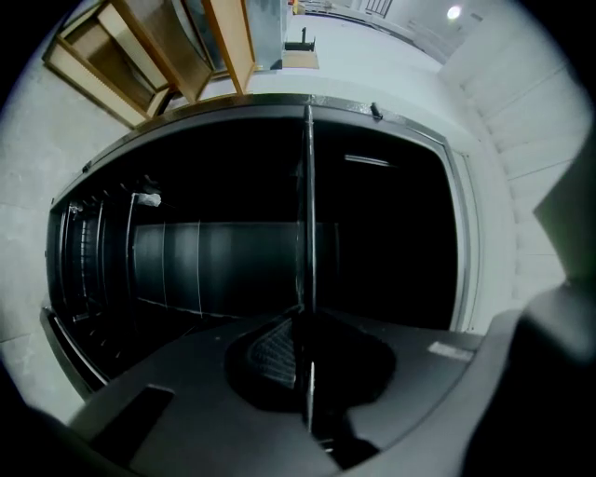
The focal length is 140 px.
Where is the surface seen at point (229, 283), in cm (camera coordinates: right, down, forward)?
(-19.3, 12.7, 35.3)

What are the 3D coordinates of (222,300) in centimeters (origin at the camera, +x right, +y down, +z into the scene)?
(-21.8, 17.7, 34.7)

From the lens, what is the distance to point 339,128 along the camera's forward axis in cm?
9.4

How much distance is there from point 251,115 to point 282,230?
29.5 centimetres

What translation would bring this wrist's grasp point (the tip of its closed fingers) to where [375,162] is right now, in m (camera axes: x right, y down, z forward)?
(0.073, -0.133, 0.019)

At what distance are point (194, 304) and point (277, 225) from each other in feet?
1.135

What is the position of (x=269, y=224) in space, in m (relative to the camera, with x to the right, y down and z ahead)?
(-0.081, -0.033, 0.369)

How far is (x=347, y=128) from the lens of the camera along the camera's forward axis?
94 millimetres

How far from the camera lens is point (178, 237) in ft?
1.159

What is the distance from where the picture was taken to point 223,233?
0.363 m

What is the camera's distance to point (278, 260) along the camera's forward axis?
1.192ft

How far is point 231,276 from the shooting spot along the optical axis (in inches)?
13.99

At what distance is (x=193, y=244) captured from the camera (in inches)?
13.96

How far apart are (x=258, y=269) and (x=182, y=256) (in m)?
0.248

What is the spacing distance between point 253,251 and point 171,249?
27.8cm

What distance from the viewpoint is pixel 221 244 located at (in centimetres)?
36.1

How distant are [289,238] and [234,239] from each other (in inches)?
5.97

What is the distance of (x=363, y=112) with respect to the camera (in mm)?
90

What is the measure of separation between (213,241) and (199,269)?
3.66 inches
